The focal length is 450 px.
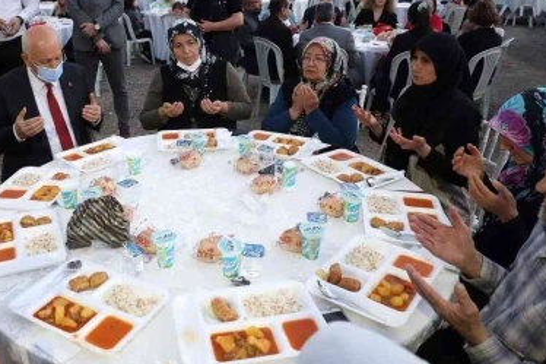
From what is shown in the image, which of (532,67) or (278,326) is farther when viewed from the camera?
(532,67)

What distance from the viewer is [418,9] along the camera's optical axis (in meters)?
6.14

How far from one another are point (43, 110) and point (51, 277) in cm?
192

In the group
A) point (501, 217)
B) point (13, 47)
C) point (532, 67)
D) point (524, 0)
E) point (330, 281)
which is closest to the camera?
point (330, 281)

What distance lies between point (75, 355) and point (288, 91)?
2979 millimetres

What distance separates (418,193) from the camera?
280 centimetres

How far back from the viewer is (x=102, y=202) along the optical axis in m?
2.11

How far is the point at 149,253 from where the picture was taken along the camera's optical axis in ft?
6.77

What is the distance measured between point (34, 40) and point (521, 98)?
3165 millimetres

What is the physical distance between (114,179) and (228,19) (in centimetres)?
413

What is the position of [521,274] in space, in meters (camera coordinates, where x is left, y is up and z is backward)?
(-0.93, -0.35, -1.96)

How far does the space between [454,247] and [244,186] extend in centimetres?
115

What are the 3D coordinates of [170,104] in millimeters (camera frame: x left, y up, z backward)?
(904, 669, -3769)

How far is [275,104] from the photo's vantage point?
159 inches

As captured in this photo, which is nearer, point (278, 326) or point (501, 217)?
point (278, 326)

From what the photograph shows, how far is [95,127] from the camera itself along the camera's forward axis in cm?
362

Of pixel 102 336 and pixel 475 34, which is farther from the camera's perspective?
pixel 475 34

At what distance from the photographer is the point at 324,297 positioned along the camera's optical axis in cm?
187

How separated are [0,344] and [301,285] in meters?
1.21

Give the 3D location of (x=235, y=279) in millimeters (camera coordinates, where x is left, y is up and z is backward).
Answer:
(174, -414, -1953)

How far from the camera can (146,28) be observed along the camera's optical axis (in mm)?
9607

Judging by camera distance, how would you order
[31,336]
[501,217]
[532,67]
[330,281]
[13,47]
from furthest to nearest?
[532,67] → [13,47] → [501,217] → [330,281] → [31,336]

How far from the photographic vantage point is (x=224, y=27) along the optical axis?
616cm
